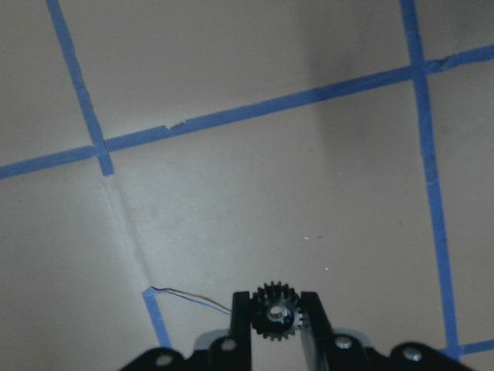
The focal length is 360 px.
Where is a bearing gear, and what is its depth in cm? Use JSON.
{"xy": [276, 312], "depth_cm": 14.8}
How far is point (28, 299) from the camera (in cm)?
31.4
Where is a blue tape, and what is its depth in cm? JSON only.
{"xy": [62, 31], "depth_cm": 26.0}
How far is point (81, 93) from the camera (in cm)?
27.1
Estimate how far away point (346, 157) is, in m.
0.28
